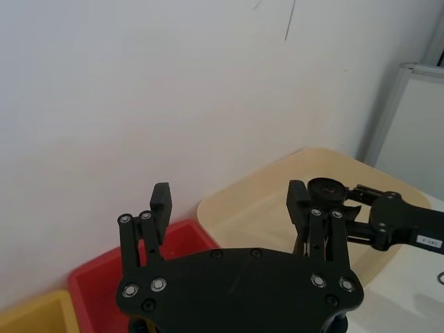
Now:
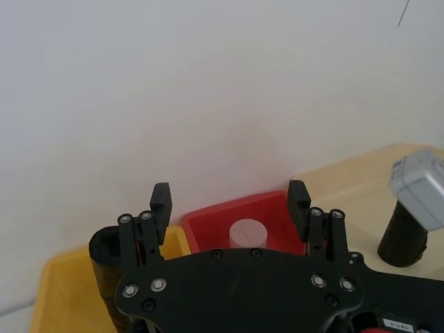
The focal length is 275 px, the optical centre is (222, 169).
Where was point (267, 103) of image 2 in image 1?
[157, 129]
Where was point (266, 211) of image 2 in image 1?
[175, 243]
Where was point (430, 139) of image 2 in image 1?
[328, 140]
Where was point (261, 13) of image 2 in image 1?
[130, 29]
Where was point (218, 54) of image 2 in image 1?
[80, 80]
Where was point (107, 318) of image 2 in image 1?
out of view
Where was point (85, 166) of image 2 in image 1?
out of view
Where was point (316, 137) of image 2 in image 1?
[220, 156]
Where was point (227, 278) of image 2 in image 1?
on the gripper
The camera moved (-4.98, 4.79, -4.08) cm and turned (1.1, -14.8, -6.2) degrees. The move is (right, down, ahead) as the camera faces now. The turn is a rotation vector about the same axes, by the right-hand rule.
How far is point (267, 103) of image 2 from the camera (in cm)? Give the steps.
Match in image 1: (157, 129)
Lens distortion: small
Corrected for the turn = (157, 129) rotated by (-1.1, 14.8, 6.2) degrees = (233, 133)
Disparity in x = 233 - 267 = -34 px
Pixels from centre = 233 - 222 = 11 px
Depth = (focal length * move right - pixels from centre * move ahead) / disparity = (275 * (-4.98) - 11 * (-4.08)) / (-34) = (-1369.5 - (-44.88)) / (-34) = -1324.62 / (-34) = 39.0 cm
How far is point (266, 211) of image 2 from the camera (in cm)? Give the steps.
Match in image 1: (175, 243)
Lens distortion: small
Corrected for the turn = (175, 243) rotated by (-1.1, 14.8, 6.2) degrees = (238, 246)
Disparity in y = 246 - 211 = 35 px
Pixels from centre = 246 - 169 = 77 px
Depth = (focal length * move down - pixels from centre * move ahead) / disparity = (275 * 4.79 - 77 * (-4.08)) / 35 = (1317.25 - (-314.16)) / 35 = 1631.41 / 35 = 46.6 cm
